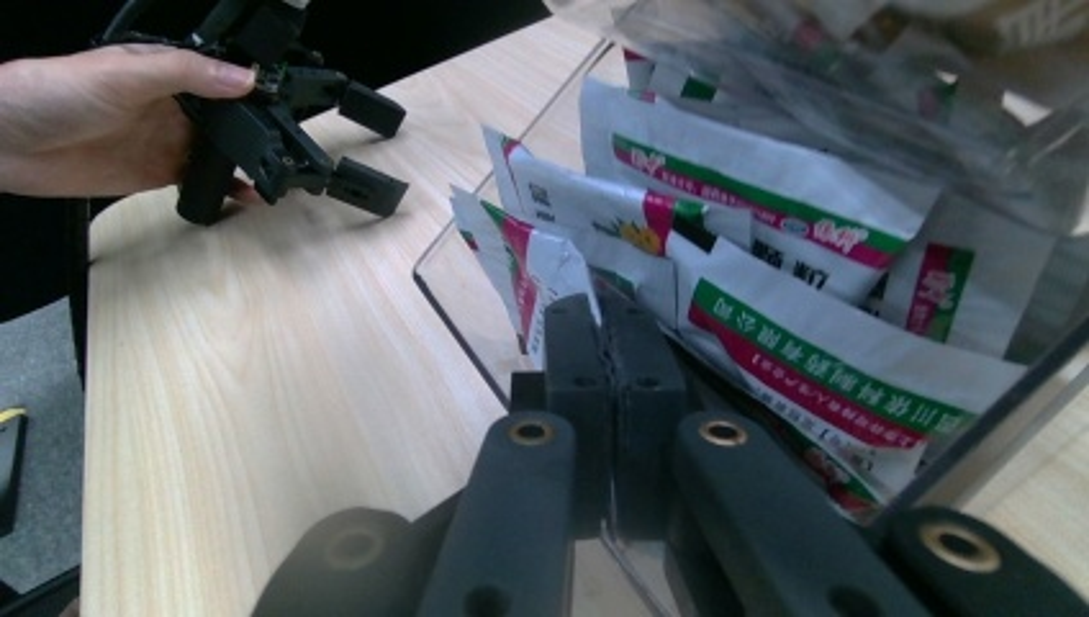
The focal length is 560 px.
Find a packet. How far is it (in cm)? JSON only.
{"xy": [838, 222], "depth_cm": 9.5}
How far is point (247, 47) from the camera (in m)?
0.282
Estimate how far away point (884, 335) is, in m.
0.097
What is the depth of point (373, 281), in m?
0.290
